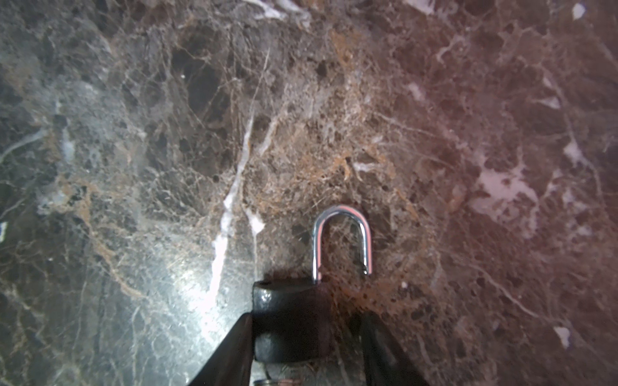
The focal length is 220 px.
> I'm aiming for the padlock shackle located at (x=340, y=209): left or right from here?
right
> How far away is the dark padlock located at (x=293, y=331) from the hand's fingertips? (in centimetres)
0.8
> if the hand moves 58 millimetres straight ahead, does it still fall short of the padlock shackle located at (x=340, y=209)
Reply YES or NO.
NO
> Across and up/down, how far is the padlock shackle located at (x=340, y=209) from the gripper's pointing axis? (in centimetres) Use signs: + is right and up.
[1.7, 3.8]
